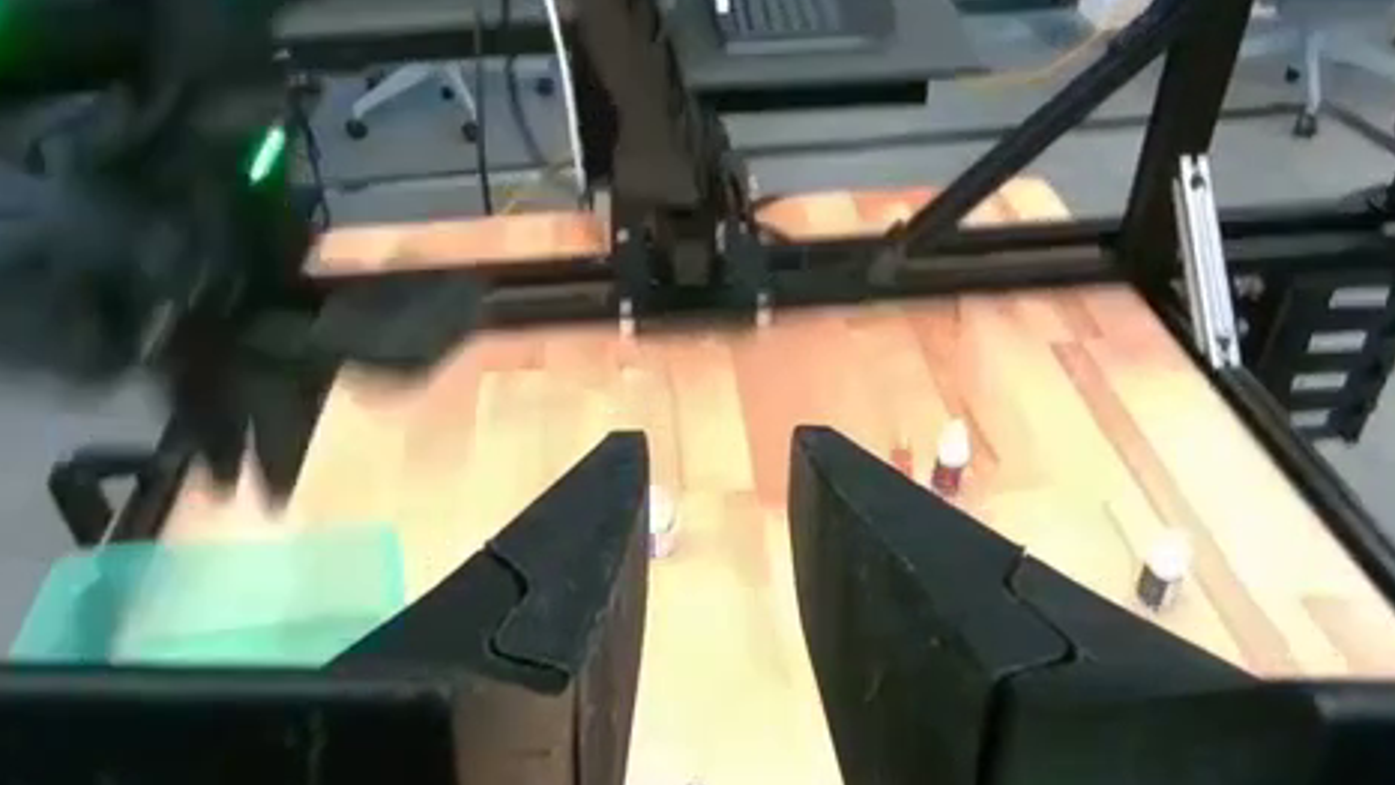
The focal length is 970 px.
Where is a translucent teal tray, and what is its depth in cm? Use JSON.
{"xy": [255, 600], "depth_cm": 54.8}
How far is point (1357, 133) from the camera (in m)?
2.622
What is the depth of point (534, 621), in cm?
6.2
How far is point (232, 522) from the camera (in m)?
0.624
